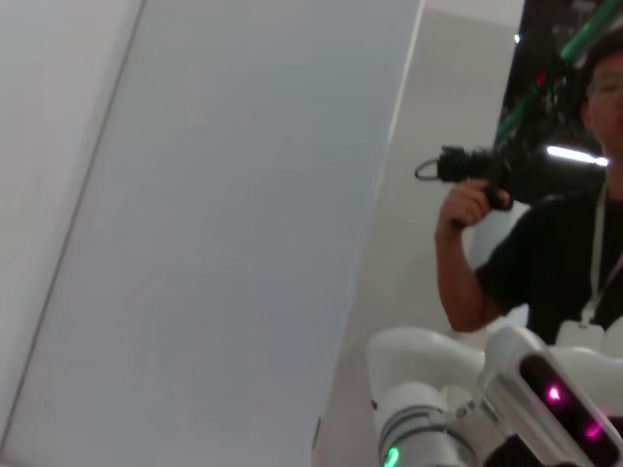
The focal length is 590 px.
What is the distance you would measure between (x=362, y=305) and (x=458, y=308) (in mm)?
257

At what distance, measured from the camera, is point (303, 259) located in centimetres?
75.3

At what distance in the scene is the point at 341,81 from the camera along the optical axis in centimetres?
76.8

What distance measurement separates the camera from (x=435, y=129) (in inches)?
47.20

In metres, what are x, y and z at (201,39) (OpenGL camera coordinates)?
(-0.134, 0.257, -0.777)

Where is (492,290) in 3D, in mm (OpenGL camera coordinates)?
(294, -85, -936)

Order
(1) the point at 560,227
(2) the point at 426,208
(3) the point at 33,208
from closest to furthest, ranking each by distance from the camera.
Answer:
1. (3) the point at 33,208
2. (1) the point at 560,227
3. (2) the point at 426,208

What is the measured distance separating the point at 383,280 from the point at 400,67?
509 millimetres

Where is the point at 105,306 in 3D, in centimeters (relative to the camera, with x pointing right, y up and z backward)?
(-25.1, -9.0, -75.3)

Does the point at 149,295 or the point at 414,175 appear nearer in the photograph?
the point at 149,295

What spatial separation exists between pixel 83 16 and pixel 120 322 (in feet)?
1.205

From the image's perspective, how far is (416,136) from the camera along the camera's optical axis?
1.199m

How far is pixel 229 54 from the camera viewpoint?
77.5 centimetres

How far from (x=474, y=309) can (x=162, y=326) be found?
483 mm

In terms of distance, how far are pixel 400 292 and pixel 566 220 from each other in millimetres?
377

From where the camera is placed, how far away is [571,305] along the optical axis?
0.847 meters

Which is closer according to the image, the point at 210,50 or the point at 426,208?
the point at 210,50

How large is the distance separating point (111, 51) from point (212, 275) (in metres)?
0.311

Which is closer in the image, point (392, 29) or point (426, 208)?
point (392, 29)

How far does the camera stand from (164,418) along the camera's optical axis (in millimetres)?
739

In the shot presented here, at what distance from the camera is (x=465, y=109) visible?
1.200 metres

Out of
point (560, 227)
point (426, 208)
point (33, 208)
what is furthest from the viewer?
point (426, 208)

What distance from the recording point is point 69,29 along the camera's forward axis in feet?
2.185
